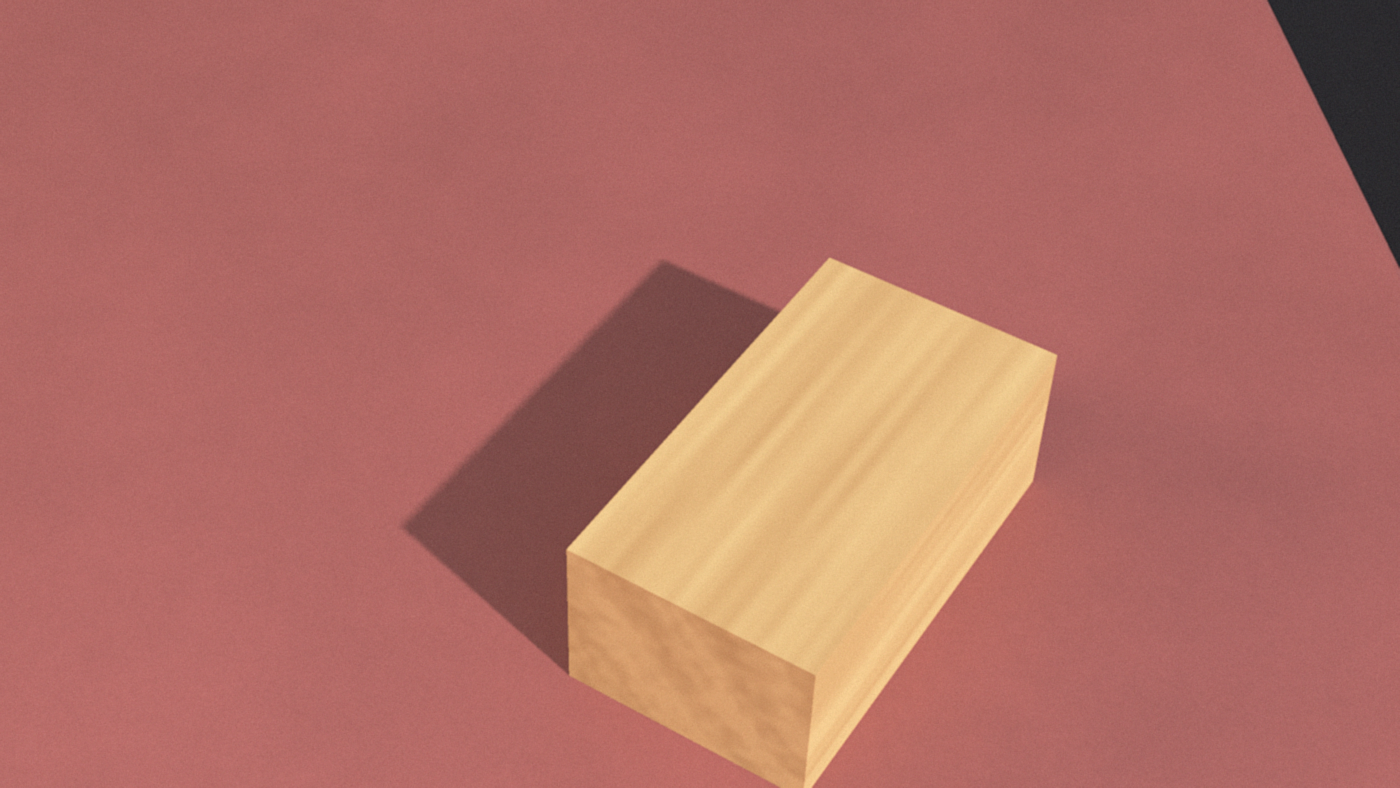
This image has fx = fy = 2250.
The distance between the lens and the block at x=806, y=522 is 28cm.
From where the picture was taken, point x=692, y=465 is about 29cm away.
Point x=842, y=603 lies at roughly 27cm from the camera.
